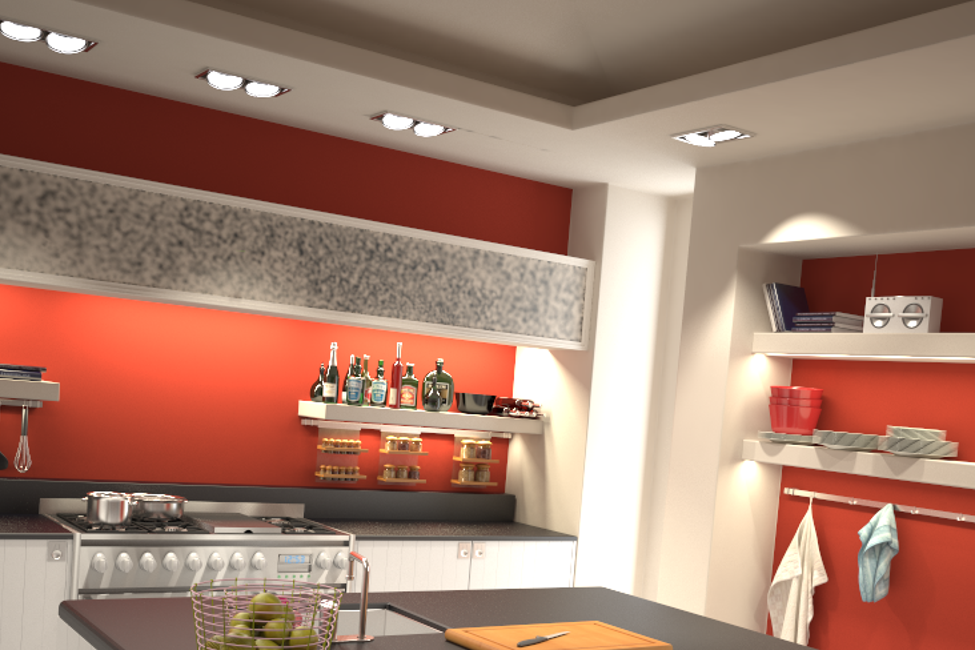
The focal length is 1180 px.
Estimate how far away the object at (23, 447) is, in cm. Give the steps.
Opposite edges: (25, 403), (24, 473)
Real size ≈ 33.5 cm
Size in pixels = √((25 − 24)² + (473 − 403)²) = 70 px
Depth = focal length × real size / size in pixels = 1180 × 33.5 / 70 = 564.7 cm
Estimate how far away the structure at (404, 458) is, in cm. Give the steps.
Opposite edges: (400, 425), (400, 485)
Real size ≈ 34.5 cm
Size in pixels = 485 − 425 = 60 px
Depth = focal length × real size / size in pixels = 1180 × 34.5 / 60 = 678.5 cm
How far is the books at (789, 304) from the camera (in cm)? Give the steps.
Opposite edges: (786, 284), (786, 331)
Real size ≈ 23.1 cm
Size in pixels = 331 − 284 = 47 px
Depth = focal length × real size / size in pixels = 1180 × 23.1 / 47 = 580.0 cm
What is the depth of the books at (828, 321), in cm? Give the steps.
Opposite edges: (794, 317), (863, 321)
Real size ≈ 32.8 cm
Size in pixels = √((863 − 794)² + (321 − 317)²) = 69 px
Depth = focal length × real size / size in pixels = 1180 × 32.8 / 69 = 560.9 cm
